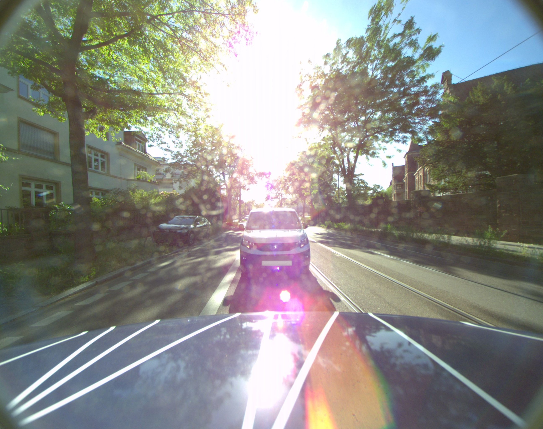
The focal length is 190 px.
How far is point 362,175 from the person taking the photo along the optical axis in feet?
146

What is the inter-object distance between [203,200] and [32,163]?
54.4 feet

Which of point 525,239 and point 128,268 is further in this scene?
point 525,239

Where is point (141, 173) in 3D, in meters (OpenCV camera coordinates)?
(-13.19, -4.30, 19.25)

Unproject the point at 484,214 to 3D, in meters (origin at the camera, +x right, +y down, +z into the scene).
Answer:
(9.96, -0.08, 8.97)

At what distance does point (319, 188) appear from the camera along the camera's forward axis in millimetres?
42679

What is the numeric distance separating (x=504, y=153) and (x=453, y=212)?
455cm

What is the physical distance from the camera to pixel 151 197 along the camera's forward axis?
18.6 m

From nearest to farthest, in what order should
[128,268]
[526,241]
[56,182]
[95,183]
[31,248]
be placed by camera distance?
[128,268], [31,248], [526,241], [56,182], [95,183]

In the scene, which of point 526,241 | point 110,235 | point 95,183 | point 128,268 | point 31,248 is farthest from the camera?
point 95,183

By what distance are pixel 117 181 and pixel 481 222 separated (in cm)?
2568

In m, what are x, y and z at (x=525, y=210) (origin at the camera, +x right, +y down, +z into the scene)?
(10.02, -0.23, 7.57)

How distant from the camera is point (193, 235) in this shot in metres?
10.6

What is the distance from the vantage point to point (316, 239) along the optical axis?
1230 centimetres

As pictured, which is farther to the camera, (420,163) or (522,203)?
(420,163)

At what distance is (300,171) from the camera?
25.4 meters

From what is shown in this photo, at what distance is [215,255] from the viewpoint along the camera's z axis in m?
8.16

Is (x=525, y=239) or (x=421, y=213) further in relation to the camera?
(x=421, y=213)

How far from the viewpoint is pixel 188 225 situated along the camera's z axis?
35.1 ft

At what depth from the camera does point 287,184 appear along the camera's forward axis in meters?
48.5

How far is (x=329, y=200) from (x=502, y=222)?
58.5 metres

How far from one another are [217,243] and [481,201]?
45.8 feet

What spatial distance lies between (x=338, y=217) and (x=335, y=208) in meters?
1.53
